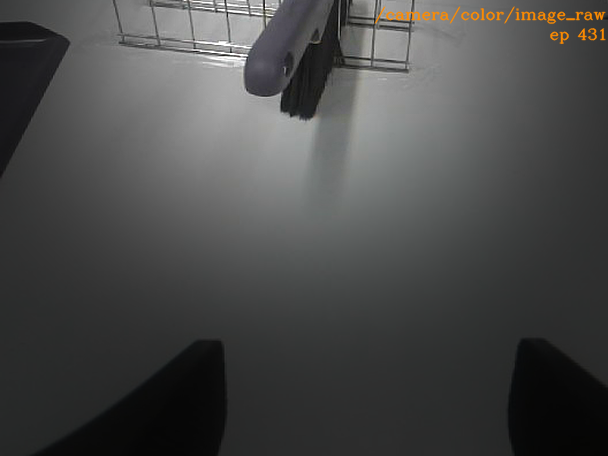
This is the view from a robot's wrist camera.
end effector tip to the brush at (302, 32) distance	12.7 inches.
